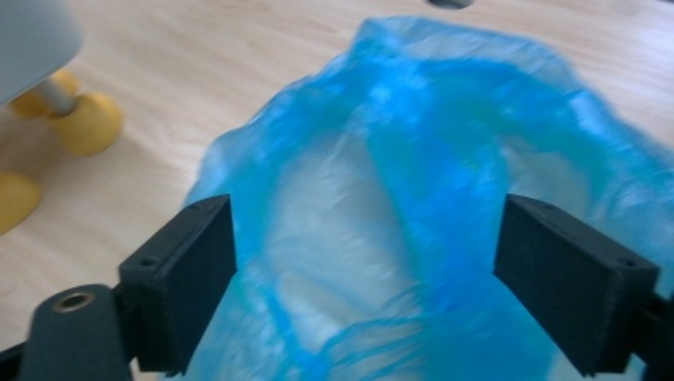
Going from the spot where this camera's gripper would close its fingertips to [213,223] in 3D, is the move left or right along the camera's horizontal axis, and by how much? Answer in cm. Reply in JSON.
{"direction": "left", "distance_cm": 3.9}

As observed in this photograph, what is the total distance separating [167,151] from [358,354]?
0.17m

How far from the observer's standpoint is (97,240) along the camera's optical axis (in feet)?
0.64

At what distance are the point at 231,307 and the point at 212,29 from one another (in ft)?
0.79

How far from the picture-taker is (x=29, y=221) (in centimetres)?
20.1

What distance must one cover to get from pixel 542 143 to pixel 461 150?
0.06 meters

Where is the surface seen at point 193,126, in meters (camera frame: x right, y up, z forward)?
(-0.099, 0.044, 0.239)

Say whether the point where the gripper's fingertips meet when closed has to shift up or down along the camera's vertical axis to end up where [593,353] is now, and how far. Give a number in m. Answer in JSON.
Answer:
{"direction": "down", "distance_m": 0.025}

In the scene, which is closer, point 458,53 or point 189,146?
point 189,146

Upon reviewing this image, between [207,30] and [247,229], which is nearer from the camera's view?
[247,229]

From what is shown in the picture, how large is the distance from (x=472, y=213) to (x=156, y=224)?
0.593 feet

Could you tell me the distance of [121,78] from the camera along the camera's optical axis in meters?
0.27

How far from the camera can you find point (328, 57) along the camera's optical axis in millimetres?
275

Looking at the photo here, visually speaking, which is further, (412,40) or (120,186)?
(412,40)

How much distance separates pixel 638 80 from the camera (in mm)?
258

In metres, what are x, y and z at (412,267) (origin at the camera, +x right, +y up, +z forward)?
(0.041, -0.042, 0.185)

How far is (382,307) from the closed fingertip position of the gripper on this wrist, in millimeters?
83

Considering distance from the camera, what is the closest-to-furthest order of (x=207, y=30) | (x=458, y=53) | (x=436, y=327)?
(x=436, y=327) < (x=458, y=53) < (x=207, y=30)

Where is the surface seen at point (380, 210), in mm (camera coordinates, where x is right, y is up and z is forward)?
(26, -12, 203)

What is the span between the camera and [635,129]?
0.23 metres

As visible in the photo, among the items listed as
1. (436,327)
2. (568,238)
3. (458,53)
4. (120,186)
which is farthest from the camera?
(458,53)

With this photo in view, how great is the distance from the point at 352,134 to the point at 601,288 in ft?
0.59

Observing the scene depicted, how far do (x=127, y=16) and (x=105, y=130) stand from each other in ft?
0.49

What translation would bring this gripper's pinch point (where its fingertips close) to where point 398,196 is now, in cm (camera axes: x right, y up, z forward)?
(2.7, 0.3, 9.0)

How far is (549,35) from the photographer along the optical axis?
28.7 cm

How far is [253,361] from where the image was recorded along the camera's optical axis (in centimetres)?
16.0

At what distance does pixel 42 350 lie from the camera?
48 mm
